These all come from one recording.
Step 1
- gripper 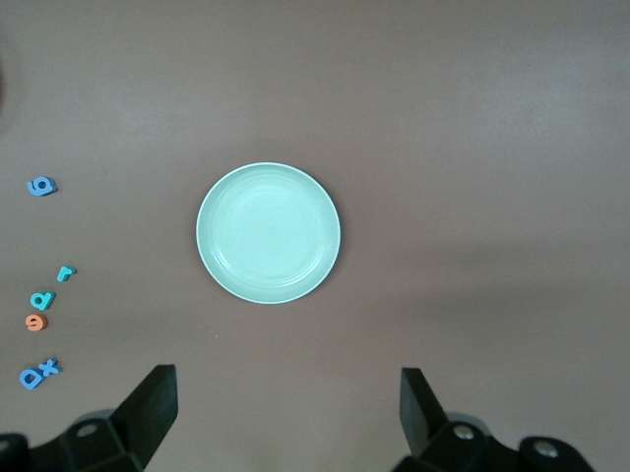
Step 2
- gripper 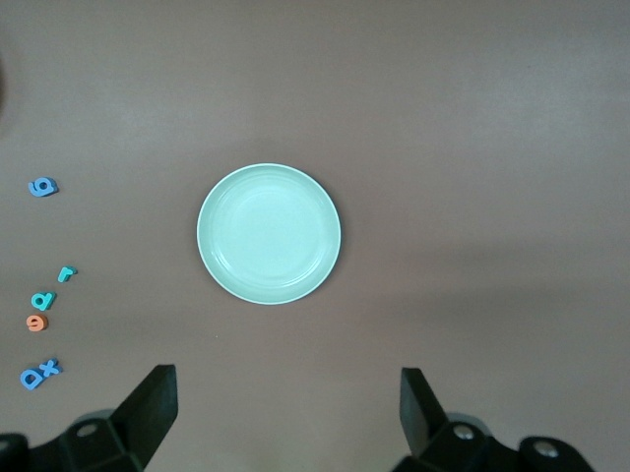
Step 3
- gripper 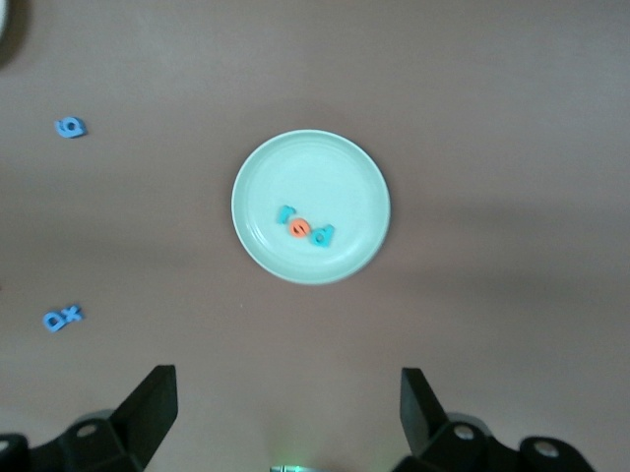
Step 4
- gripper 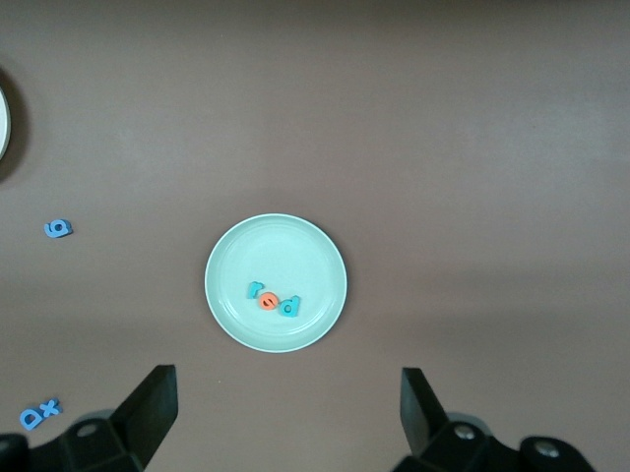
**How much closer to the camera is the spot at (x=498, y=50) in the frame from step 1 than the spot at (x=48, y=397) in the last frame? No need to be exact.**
3 in

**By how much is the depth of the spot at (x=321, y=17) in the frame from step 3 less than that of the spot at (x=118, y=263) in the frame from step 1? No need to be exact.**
5 in

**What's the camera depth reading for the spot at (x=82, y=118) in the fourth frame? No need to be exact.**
21 in

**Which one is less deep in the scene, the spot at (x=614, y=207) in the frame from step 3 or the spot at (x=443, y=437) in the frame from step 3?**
The spot at (x=443, y=437) in the frame from step 3

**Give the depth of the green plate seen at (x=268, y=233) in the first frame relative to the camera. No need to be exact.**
21 in

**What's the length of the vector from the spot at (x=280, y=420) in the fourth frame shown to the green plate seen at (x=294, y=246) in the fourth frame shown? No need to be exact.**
11 in

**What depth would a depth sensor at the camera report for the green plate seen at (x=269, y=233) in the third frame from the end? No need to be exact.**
22 in

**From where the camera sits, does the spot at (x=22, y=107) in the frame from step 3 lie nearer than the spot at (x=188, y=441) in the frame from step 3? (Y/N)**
Y

